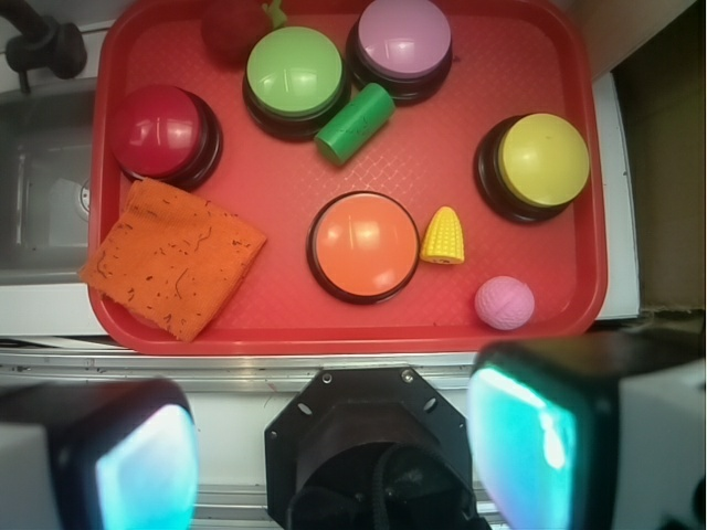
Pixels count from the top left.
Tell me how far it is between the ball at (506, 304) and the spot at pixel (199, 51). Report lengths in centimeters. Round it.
32 cm
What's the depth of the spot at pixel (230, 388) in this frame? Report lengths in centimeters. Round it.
29 cm
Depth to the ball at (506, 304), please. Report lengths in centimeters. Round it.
26 cm
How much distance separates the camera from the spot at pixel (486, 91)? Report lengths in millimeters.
299 mm
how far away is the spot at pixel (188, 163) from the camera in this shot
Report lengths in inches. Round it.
11 in
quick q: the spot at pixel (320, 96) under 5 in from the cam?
no
